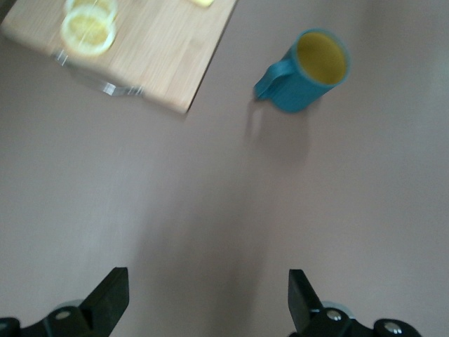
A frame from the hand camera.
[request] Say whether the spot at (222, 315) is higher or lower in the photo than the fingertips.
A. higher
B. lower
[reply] B.
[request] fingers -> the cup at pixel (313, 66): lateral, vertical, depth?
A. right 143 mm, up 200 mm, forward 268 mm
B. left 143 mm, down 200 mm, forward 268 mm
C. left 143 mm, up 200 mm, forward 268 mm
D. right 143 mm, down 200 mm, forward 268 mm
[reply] A.
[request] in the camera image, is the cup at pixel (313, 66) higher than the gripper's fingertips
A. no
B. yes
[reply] B.
